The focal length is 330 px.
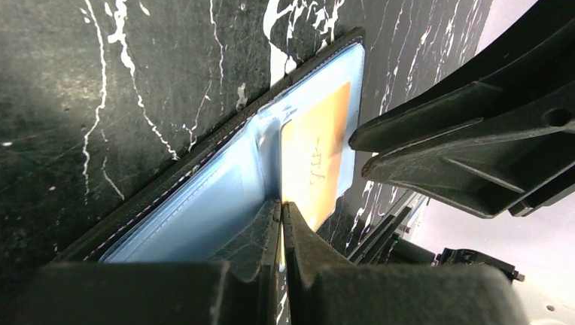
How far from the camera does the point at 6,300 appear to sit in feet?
0.236

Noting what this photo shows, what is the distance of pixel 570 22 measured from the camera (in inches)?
5.53

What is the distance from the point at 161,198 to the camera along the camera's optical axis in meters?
0.095

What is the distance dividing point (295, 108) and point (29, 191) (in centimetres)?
9.2

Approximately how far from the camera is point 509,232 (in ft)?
1.989

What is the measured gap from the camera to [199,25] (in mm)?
89

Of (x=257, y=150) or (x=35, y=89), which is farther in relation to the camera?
(x=257, y=150)

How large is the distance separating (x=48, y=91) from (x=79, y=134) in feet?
0.037

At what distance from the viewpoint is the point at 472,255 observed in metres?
0.393

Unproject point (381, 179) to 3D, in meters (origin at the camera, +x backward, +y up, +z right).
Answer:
(-0.158, -0.008, 0.046)

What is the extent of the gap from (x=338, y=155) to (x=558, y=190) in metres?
0.112

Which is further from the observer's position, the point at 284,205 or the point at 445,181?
the point at 445,181

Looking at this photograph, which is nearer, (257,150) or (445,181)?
(257,150)

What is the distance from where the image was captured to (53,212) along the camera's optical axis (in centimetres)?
7.4

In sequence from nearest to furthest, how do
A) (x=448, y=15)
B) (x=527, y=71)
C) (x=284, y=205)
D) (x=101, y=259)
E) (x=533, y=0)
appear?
(x=101, y=259)
(x=284, y=205)
(x=527, y=71)
(x=448, y=15)
(x=533, y=0)

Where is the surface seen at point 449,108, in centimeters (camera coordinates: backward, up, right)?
(-16.1, 2.7, 8.1)

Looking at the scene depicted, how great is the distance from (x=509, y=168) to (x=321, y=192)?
97 millimetres

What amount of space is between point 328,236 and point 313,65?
0.476ft

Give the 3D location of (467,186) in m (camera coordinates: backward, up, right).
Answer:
(-0.175, -0.013, 0.097)

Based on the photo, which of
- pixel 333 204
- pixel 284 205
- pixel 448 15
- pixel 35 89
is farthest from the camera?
pixel 448 15

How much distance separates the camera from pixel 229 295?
0.036m

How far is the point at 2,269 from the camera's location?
6.9cm

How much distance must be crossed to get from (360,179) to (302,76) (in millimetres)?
142
